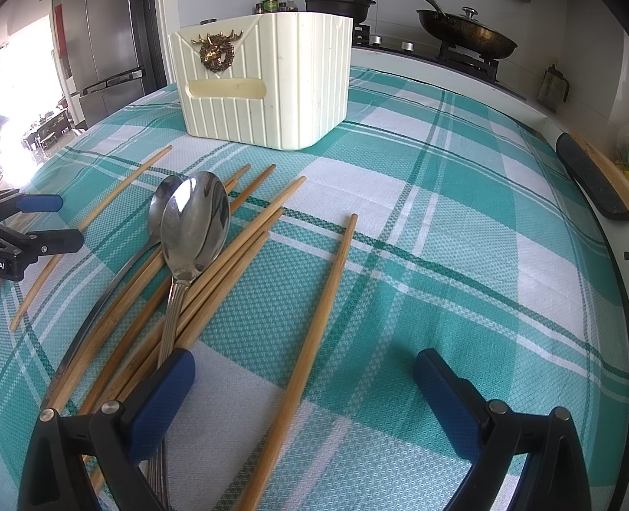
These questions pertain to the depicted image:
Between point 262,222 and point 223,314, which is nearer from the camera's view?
point 223,314

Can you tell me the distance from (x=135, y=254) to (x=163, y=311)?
0.05m

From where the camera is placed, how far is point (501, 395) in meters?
0.09

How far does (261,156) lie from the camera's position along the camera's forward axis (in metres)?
0.22

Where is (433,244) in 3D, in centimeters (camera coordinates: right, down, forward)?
(7.5, -0.7, 15.6)

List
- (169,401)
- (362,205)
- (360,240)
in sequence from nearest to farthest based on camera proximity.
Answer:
(169,401)
(360,240)
(362,205)

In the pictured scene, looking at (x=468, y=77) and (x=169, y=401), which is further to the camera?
(x=468, y=77)

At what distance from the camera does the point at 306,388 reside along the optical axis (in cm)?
10.1

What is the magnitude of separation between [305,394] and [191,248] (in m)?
0.09

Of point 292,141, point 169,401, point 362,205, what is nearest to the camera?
point 169,401

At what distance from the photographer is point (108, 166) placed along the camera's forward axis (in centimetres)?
22.7

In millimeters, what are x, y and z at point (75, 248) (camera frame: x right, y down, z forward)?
(-181, -9, 142)

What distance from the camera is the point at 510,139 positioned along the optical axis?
0.32 metres

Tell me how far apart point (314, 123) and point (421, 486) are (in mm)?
256

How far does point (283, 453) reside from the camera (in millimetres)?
82

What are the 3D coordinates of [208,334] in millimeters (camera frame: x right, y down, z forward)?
(-50, 37, 115)

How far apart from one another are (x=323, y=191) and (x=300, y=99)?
82mm

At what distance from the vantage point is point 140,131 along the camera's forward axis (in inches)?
11.30

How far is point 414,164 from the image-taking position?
0.22m

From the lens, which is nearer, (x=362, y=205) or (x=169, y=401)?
(x=169, y=401)

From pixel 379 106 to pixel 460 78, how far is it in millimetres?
302

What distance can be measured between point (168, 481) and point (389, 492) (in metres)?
0.09

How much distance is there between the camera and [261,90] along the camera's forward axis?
0.18m
